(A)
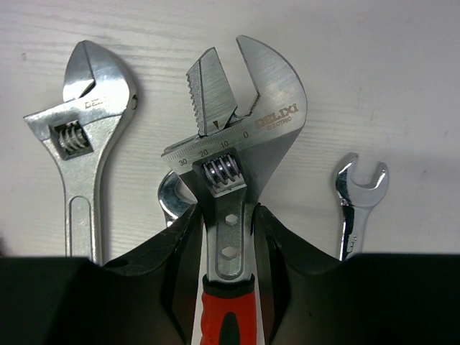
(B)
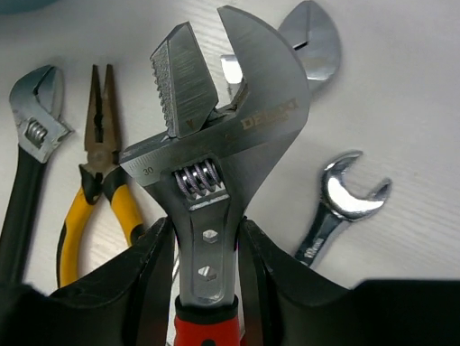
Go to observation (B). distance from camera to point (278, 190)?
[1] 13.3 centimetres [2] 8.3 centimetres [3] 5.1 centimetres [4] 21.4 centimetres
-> [4] 21.4 centimetres
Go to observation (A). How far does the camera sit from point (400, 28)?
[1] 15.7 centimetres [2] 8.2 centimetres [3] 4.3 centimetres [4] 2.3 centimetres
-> [1] 15.7 centimetres
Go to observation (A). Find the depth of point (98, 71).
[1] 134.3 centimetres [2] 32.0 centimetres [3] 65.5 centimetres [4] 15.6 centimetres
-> [4] 15.6 centimetres
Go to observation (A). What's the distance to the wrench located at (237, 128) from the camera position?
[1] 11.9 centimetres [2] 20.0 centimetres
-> [1] 11.9 centimetres
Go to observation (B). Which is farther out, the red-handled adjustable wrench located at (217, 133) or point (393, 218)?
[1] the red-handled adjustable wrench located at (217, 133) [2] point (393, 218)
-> [2] point (393, 218)
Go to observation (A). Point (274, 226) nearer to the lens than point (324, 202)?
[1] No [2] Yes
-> [2] Yes
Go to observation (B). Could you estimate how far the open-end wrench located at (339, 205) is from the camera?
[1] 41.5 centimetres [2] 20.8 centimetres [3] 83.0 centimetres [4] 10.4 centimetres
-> [2] 20.8 centimetres
